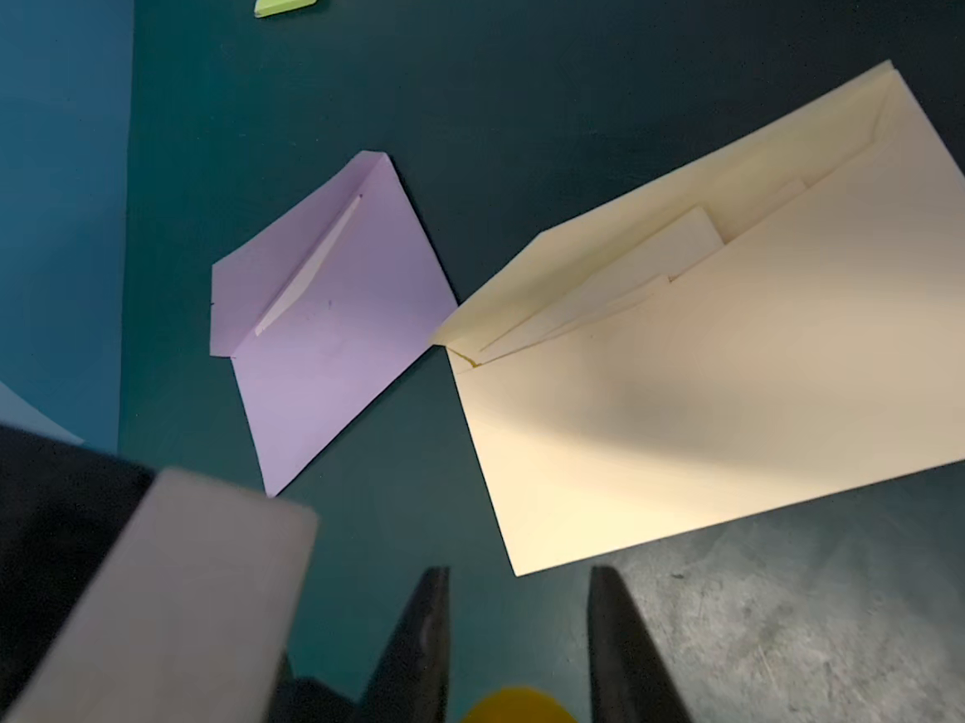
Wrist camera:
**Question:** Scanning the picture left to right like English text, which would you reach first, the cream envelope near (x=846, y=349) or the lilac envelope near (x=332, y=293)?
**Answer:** the lilac envelope

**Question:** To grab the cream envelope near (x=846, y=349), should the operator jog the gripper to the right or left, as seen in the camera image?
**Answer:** right

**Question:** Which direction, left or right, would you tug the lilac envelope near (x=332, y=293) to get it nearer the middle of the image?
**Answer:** right

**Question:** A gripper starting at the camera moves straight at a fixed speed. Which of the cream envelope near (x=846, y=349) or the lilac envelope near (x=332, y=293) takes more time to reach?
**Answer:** the lilac envelope

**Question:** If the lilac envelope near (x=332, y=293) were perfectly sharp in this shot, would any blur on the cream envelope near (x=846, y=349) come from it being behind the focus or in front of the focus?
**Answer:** in front of the focus

